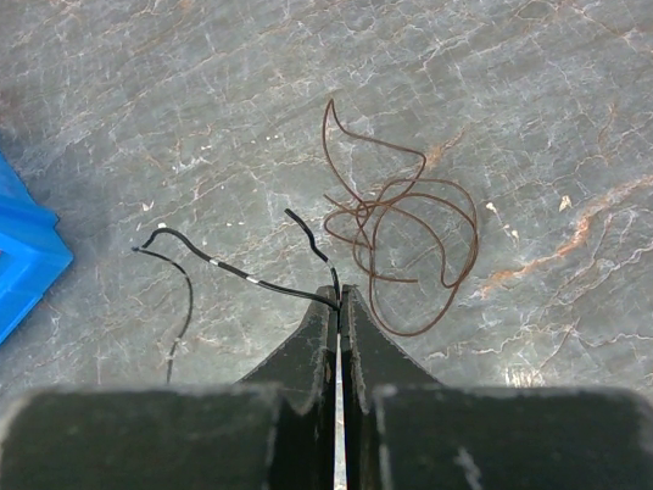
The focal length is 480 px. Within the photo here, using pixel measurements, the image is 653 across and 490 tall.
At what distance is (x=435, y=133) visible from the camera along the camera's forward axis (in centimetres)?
34.8

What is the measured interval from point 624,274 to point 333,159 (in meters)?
0.217

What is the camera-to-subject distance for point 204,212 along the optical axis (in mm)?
397

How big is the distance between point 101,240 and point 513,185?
0.344 meters

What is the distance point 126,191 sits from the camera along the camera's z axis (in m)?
0.426

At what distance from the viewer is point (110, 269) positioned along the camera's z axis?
0.416 metres

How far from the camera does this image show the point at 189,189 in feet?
1.332

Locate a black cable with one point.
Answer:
(250, 278)

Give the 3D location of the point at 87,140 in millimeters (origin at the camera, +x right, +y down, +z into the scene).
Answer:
(-224, -98, 452)

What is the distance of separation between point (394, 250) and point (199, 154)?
0.622 feet

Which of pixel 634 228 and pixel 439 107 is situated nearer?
pixel 634 228

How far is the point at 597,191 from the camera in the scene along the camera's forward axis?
30.6 cm

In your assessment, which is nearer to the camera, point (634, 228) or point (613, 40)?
point (634, 228)

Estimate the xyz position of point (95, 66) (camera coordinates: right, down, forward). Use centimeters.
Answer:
(-22.4, -17.4, 46.7)

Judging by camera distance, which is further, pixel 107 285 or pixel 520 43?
pixel 107 285

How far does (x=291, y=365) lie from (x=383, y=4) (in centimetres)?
36.8

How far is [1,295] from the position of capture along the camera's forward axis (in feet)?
1.237

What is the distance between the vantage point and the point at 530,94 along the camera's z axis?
332 mm
